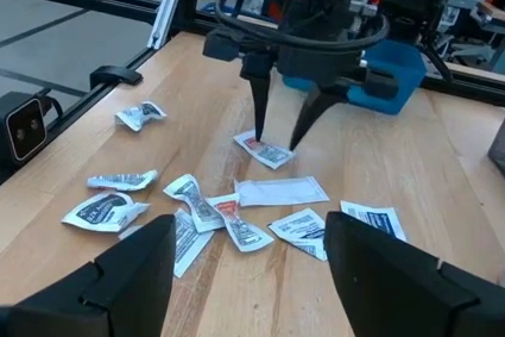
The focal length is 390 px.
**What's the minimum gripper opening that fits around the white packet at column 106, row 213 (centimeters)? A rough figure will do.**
5

